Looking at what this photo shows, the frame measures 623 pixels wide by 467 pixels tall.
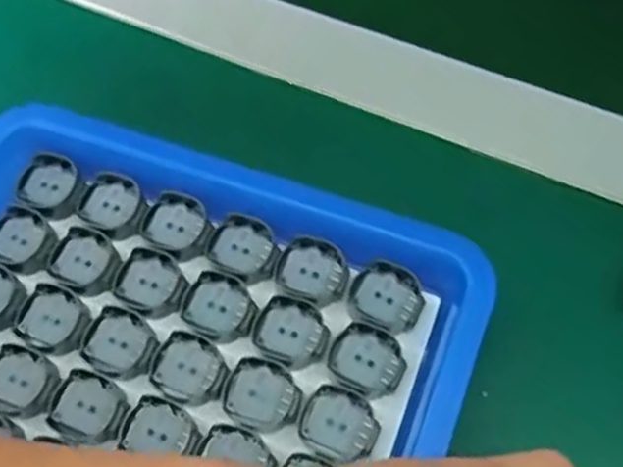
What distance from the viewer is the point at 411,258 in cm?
29.1

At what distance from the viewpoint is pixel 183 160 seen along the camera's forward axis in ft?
1.043

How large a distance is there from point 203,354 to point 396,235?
8.6 cm

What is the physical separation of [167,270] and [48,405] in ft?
0.219

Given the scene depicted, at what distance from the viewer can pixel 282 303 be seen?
0.956 feet

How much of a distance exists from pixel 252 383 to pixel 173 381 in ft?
0.098

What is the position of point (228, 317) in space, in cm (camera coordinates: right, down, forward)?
(-3.2, 3.2, 29.4)

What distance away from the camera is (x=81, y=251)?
307 millimetres

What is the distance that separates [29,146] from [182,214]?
0.233ft

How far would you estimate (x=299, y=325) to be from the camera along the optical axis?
287 mm

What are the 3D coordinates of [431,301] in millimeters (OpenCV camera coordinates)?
(46, 26, 292)

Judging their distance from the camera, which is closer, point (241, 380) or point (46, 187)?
point (241, 380)

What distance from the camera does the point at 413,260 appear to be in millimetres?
292

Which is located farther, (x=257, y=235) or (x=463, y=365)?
(x=257, y=235)

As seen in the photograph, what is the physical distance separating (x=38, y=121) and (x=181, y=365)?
0.392 feet

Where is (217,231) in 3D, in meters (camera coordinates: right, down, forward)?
(-0.038, -0.001, 0.306)

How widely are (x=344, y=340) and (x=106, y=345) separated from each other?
0.091 metres

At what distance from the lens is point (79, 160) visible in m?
0.322

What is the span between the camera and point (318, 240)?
0.982ft

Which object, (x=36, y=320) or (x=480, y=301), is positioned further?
(x=36, y=320)

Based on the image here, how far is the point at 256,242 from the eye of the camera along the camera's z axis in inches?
11.97
